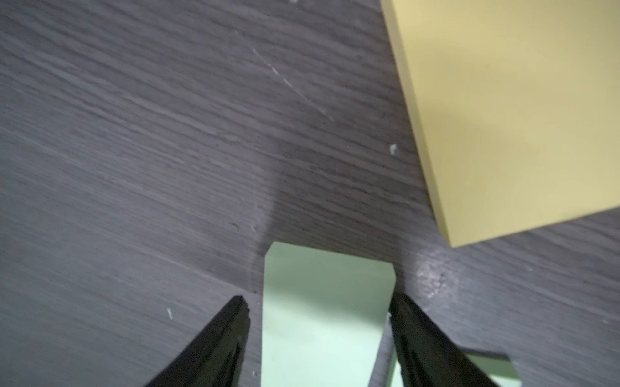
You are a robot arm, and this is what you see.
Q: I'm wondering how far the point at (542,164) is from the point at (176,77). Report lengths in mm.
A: about 120 millimetres
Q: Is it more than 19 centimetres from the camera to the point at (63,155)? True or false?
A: false
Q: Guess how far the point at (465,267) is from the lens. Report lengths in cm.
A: about 8.4 centimetres
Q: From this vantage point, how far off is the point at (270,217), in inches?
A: about 3.5 inches
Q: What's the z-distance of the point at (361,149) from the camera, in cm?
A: about 7.7 centimetres
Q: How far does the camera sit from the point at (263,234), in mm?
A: about 92 millimetres
